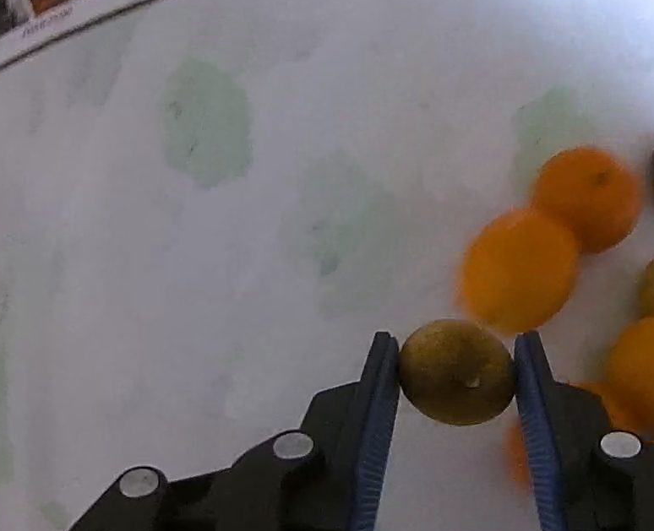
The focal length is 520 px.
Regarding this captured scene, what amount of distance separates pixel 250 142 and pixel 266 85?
31 mm

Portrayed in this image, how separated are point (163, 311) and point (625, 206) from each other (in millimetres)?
171

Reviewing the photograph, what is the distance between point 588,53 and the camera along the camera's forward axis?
213 mm

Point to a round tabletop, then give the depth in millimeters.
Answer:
(376, 181), 199 millimeters

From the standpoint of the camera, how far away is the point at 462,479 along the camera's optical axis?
15.4cm

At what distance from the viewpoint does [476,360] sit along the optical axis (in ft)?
0.352

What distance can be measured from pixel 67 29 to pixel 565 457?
0.318m

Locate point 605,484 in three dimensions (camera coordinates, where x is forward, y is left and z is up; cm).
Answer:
(6.5, -3.9, -3.4)

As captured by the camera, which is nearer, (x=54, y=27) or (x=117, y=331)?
(x=117, y=331)

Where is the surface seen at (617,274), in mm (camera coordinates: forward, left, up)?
(172, -107, -5)

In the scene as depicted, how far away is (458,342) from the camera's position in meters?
0.110

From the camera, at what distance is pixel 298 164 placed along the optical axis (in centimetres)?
20.6

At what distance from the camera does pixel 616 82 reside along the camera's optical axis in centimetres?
20.5

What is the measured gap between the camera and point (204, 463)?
16.6 centimetres

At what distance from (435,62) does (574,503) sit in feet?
0.663

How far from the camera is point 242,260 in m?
0.193

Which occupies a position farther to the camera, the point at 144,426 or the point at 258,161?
the point at 258,161

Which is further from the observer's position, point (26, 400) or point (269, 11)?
point (269, 11)

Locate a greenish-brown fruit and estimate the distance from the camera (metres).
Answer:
(457, 372), 0.107 metres
